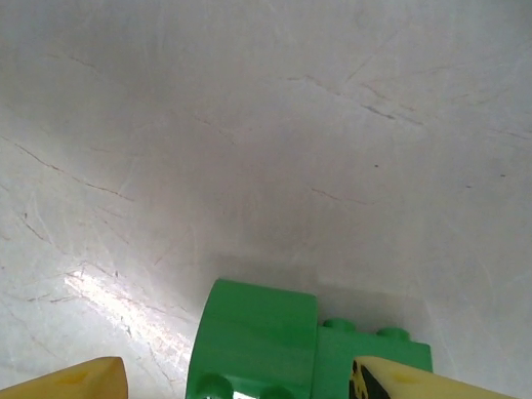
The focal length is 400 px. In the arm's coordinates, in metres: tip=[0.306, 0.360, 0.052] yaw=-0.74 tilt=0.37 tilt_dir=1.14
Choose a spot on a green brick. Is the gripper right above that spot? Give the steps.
Green brick: at (256, 354)
Where the gripper would land: (242, 360)
Error right in the picture ≈ 0.004 m
Error up in the picture ≈ 0.001 m
Picture right, in the arm's axes = (cos(yaw), sin(yaw)) = (cos(-0.74), sin(-0.74)) = (0.738, -0.674)
Picture up, in the arm's axes = (-sin(yaw), cos(yaw)) = (0.674, 0.738)
Move = error right · picture right + error up · picture up = 0.004 · (0.738, -0.674) + 0.001 · (0.674, 0.738) = (0.004, -0.002) m
Goal = tip + move = (0.306, 0.360) + (0.004, -0.002) = (0.310, 0.358) m
Length of the move = √(0.004² + (-0.002)²) = 0.004 m
Lined up (within 0.02 m)? 0.004 < 0.02, so yes
